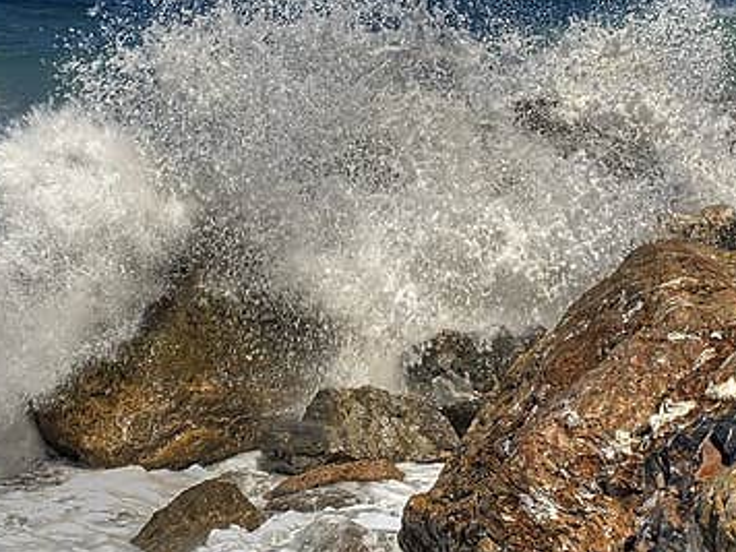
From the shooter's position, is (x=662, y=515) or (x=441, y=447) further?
(x=441, y=447)

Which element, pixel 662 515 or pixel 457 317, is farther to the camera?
pixel 457 317

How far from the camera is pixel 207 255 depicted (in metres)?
9.71

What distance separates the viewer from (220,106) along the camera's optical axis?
35.1 ft

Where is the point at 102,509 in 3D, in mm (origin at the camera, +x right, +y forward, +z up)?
(-1215, 8035, -1070)

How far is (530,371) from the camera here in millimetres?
6005

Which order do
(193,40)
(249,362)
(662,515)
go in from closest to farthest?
(662,515)
(249,362)
(193,40)

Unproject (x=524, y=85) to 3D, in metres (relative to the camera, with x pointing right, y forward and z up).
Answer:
(0.98, 11.04, 1.19)

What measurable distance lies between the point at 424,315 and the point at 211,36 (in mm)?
2524

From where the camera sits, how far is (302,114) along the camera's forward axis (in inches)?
413

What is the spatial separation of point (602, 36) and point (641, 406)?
6476mm

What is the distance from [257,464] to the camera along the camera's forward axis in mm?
8529

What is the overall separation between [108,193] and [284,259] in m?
1.29

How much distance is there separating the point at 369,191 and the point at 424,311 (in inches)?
38.0

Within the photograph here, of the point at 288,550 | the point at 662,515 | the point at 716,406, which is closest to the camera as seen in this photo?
the point at 662,515

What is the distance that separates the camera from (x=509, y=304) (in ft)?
31.1

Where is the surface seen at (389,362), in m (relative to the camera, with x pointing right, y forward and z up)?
(0.12, 9.40, -0.47)

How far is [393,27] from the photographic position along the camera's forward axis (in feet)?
36.1

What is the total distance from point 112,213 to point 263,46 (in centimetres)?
147

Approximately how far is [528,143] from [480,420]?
4686 millimetres

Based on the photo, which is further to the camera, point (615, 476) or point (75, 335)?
point (75, 335)

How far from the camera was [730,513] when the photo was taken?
9.35 feet

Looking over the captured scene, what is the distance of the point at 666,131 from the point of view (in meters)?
10.7
